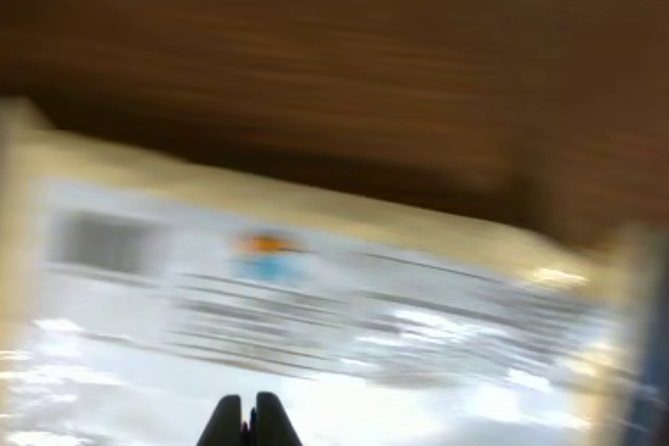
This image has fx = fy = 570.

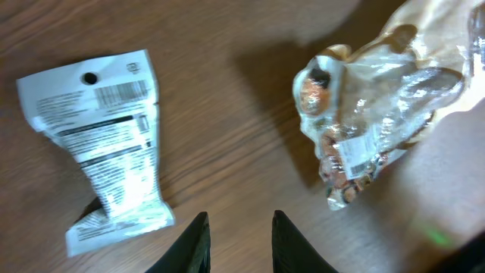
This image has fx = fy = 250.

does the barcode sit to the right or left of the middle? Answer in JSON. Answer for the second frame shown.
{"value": "left"}
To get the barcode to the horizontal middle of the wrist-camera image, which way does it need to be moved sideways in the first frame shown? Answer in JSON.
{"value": "right"}
